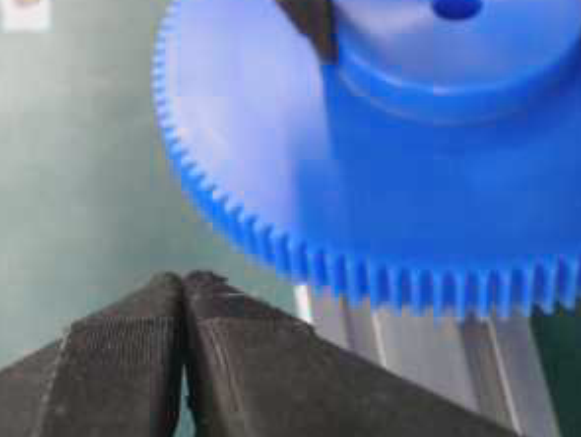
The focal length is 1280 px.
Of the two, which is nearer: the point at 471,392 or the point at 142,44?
the point at 471,392

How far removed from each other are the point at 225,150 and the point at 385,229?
3.9 centimetres

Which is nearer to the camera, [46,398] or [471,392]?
[46,398]

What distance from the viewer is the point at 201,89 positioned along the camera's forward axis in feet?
0.885

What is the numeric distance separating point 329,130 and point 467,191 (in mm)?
31

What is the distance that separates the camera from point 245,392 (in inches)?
4.34

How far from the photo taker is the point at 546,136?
24.6 cm

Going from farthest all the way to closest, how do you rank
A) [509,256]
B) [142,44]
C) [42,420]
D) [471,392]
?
[142,44] → [471,392] → [509,256] → [42,420]

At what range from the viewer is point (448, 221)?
23.8 cm

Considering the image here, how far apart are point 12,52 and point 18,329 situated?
0.111 metres

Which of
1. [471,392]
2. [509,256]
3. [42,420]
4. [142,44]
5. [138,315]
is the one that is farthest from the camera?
[142,44]

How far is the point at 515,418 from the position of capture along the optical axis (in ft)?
1.124

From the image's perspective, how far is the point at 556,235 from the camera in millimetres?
232

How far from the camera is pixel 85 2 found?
1.481ft

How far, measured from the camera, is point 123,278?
15.26 inches

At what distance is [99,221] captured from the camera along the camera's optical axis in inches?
15.74

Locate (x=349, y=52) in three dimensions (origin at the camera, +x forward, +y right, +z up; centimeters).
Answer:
(25.5, 1.1, 3.3)

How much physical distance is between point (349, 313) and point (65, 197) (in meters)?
0.104

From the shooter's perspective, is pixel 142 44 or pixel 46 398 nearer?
pixel 46 398

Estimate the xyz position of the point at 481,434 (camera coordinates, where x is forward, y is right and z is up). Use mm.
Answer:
(103, 15, -17)

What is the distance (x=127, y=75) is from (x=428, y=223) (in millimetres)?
215

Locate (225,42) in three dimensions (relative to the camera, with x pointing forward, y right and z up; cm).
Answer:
(27.8, -1.4, 3.8)

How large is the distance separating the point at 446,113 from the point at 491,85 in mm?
10
